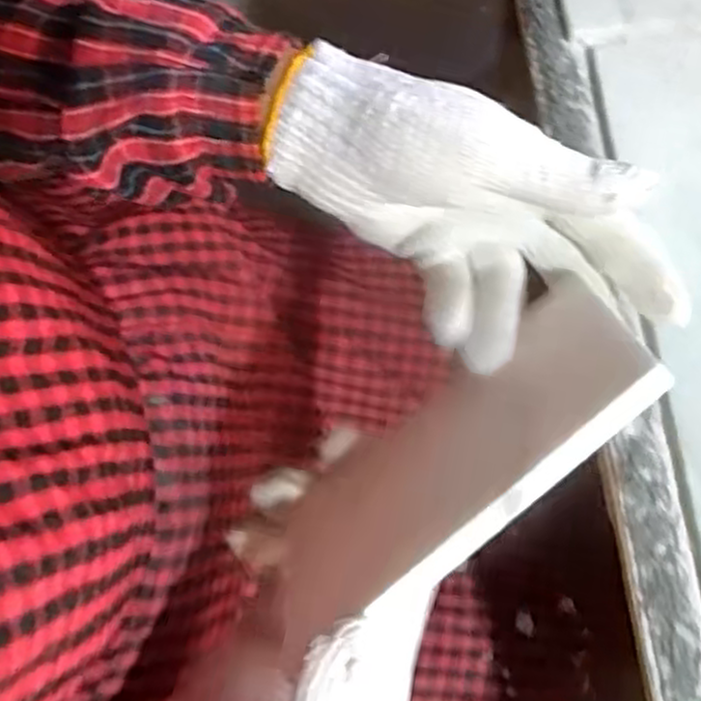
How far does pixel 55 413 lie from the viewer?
25.6 centimetres

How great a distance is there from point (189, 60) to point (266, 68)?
0.026m

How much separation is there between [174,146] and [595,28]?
220 millimetres

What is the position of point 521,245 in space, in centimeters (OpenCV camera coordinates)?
(7.0, -4.3, 29.8)

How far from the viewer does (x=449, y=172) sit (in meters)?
0.250

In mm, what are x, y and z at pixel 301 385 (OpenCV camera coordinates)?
(-24, 15, 456)

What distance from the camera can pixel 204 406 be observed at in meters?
0.384

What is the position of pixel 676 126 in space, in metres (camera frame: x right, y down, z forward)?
(0.161, -0.110, 0.343)

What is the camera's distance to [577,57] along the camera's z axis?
1.189 feet

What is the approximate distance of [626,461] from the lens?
337 mm

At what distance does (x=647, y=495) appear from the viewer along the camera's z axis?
13.04 inches

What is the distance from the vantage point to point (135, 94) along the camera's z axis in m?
0.270

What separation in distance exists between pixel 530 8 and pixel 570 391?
243 millimetres

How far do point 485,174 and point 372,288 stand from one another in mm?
243

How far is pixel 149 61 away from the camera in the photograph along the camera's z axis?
26.9 centimetres

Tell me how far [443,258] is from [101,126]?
13.5cm

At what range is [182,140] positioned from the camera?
285 mm
